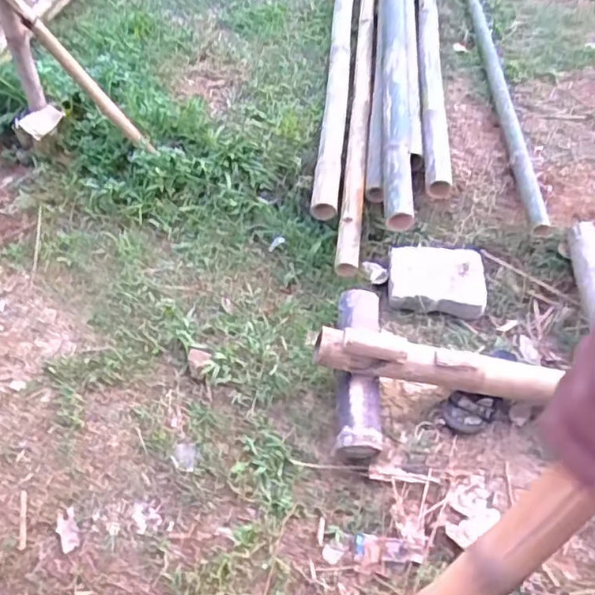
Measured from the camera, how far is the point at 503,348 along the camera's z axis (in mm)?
1553

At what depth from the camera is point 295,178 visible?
181.6cm

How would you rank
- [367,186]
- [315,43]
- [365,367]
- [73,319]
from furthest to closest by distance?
[315,43]
[367,186]
[73,319]
[365,367]

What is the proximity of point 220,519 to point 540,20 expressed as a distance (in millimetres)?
1817

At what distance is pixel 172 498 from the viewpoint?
130.4 centimetres

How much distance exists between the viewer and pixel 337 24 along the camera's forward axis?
2154 mm

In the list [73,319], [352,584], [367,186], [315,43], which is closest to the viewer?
[352,584]

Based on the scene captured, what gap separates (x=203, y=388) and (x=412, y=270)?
62.6 centimetres

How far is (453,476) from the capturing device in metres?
1.37

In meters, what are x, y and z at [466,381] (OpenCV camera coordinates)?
(0.389, 0.193, 1.397)

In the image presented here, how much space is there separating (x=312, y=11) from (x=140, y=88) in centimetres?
79.1

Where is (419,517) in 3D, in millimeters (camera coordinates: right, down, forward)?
(262, 471, 1301)

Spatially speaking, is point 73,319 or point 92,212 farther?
point 92,212

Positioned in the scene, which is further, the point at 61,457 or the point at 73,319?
the point at 73,319

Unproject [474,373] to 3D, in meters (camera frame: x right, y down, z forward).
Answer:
(0.402, 0.172, 1.380)

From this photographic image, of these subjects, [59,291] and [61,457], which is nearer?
[61,457]

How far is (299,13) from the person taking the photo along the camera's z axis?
2338mm

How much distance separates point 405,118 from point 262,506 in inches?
45.21

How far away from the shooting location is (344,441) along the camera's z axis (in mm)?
1332

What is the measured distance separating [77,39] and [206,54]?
0.49 metres

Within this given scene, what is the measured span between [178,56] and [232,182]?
0.66 m

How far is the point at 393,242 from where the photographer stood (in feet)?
5.66

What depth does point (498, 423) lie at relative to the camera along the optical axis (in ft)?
4.71
